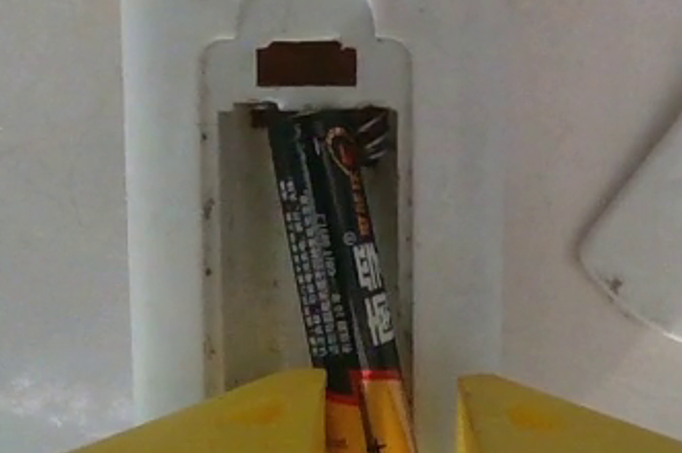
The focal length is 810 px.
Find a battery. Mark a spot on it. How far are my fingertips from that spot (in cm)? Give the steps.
Where the fingertips would meet: pixel (399, 412), depth ~ 9.4 cm
Battery: pixel (316, 145), depth ~ 9.4 cm
Forward = object depth - fingertip depth = 9.4 - 9.4 = 0.0 cm
Right of the fingertips ~ -1.0 cm
Down from the fingertips ~ -3.1 cm
Total distance = sqrt(forward**2 + right**2 + down**2) = sqrt(0.0**2 + (-1.0)**2 + (-3.1)**2) = 3.3 cm
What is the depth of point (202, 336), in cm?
9.7
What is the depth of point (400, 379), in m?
0.096
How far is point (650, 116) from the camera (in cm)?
11.6
